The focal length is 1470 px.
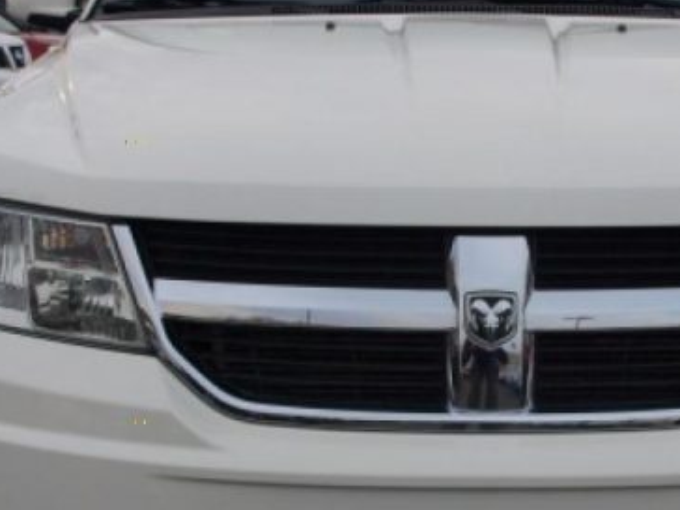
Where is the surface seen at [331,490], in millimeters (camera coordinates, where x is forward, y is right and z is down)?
(1963, -11, 314)

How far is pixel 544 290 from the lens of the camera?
202cm

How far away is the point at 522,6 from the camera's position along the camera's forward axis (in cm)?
312

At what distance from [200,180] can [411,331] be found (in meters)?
0.36

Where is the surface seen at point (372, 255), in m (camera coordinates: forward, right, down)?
(2.04, 0.05, 0.00)

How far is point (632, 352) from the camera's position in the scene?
6.62ft

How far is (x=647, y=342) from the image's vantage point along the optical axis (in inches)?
79.3

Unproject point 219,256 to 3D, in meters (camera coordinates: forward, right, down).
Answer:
(2.09, -0.17, 0.00)

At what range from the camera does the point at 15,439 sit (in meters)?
2.11

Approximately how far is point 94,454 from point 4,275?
0.35 metres

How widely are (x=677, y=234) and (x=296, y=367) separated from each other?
0.56m

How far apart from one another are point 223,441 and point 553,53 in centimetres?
99

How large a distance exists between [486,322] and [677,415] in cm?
30

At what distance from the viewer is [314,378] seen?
2057 mm

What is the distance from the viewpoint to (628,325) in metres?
1.99

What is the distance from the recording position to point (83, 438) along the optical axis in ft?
6.82

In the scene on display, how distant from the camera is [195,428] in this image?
2034 millimetres

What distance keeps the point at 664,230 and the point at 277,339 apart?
56cm
